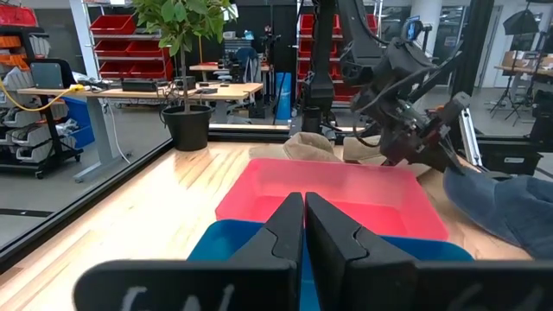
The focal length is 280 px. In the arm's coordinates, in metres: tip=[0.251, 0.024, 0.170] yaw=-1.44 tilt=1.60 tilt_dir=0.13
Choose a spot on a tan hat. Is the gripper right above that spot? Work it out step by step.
Tan hat: at (308, 147)
Where the gripper would land: below the picture
Gap right in the picture ≈ 0.049 m
Gap up in the picture ≈ 0.432 m
Picture right, in the arm's axes = (cos(yaw), sin(yaw)) = (cos(-1.44), sin(-1.44)) = (0.130, -0.991)
Picture up, in the arm's axes = (-sin(yaw), cos(yaw)) = (0.991, 0.130)
Move = gap right × picture right + gap up × picture up = 0.049 × (0.130, -0.991) + 0.432 × (0.991, 0.130) = (0.434, 0.008) m
Target = tip + move = (0.251, 0.024) + (0.434, 0.008) = (0.685, 0.032) m
Distance to move = √(0.434² + 0.008²) = 0.434 m
Lined up (within 0.02 m)? 0.434 ≥ 0.02, so no
